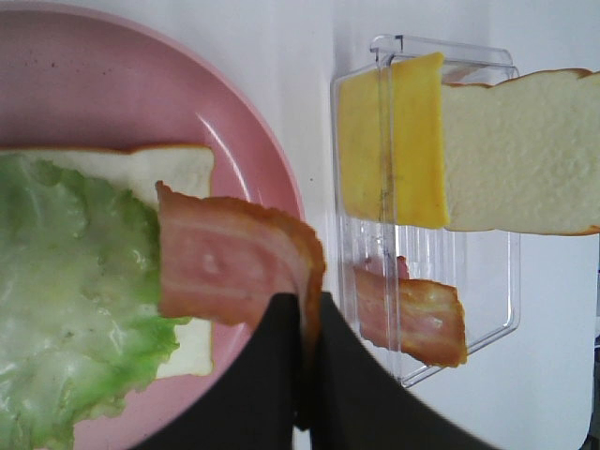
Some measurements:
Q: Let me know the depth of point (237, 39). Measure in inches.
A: 9.5 inches
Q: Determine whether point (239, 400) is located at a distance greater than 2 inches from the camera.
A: yes
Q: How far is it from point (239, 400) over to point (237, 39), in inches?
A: 8.1 inches
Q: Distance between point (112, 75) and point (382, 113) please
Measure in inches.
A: 5.2 inches
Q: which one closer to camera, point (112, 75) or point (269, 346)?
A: point (269, 346)
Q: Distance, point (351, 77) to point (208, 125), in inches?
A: 3.7 inches
